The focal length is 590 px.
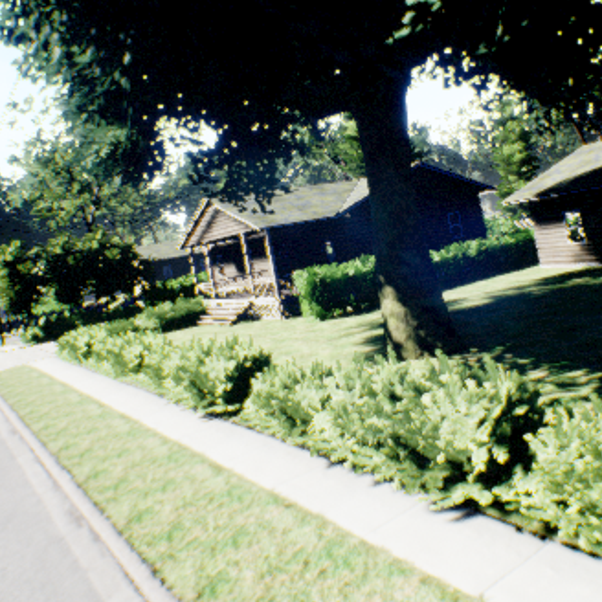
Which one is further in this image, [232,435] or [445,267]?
[445,267]

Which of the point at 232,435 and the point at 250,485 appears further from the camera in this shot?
the point at 232,435

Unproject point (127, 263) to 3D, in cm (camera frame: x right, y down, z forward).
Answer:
(-1266, -305, 4493)

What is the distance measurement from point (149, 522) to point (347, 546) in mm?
3233

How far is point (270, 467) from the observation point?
9.94 meters

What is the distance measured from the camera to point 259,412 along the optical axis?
12410 mm

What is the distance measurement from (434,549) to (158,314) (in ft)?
93.2

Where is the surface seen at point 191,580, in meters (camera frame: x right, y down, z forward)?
(-1.15, 3.02, 7.10)

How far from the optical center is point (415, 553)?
258 inches

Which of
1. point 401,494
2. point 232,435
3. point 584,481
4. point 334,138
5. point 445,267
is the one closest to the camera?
point 584,481

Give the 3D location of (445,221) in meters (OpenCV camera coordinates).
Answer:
(8.63, -4.81, 33.90)

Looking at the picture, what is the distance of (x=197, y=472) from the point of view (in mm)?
10421

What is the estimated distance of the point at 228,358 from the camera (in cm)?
1379

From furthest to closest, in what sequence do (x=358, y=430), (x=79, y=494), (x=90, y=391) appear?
1. (x=90, y=391)
2. (x=79, y=494)
3. (x=358, y=430)

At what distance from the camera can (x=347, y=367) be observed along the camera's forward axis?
16044 millimetres

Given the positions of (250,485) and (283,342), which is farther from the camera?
(283,342)

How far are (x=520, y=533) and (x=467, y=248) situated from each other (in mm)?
24452

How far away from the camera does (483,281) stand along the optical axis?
27981 millimetres

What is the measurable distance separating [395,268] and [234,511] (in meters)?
8.41

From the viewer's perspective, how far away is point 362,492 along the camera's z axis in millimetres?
8266

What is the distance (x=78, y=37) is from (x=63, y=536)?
8131mm

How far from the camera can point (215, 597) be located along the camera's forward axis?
6.66 meters

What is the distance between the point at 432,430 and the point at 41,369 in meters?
23.6
